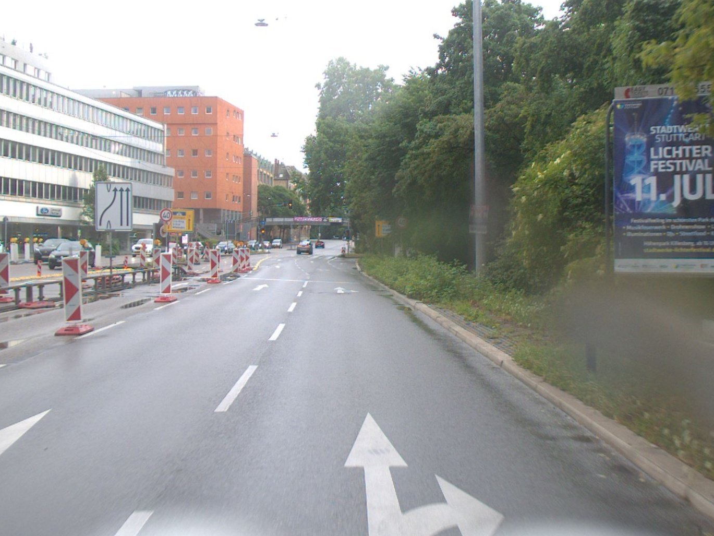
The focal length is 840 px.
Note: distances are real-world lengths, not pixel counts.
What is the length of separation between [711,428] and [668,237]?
6.25 m

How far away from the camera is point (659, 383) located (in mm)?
7966

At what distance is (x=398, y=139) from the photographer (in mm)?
46136

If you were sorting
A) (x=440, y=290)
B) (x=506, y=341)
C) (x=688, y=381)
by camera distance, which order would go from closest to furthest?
(x=688, y=381)
(x=506, y=341)
(x=440, y=290)

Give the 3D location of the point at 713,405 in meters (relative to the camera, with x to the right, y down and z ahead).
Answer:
(2.82, 1.03, 6.63)

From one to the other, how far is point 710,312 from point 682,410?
1010cm

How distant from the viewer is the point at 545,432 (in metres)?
7.06

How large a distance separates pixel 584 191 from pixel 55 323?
11.1 meters

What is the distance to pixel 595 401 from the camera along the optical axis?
7.97 metres

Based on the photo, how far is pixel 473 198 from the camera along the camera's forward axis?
3046cm

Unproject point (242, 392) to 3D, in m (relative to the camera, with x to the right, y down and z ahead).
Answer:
(-1.20, 1.24, 8.87)

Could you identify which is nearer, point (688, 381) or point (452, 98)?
point (688, 381)

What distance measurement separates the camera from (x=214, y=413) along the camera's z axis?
7787mm

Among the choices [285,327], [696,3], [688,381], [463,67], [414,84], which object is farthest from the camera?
[414,84]

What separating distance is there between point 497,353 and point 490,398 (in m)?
3.28

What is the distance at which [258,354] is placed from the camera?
1189cm

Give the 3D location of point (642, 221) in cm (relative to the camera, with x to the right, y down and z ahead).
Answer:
(410, -63, 1199)

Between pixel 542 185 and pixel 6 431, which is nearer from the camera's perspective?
pixel 6 431

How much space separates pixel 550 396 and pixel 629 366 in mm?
952

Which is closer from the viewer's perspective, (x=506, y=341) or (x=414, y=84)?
(x=506, y=341)

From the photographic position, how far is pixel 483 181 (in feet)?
101

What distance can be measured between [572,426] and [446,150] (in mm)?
23352

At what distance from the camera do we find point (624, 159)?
12.1m
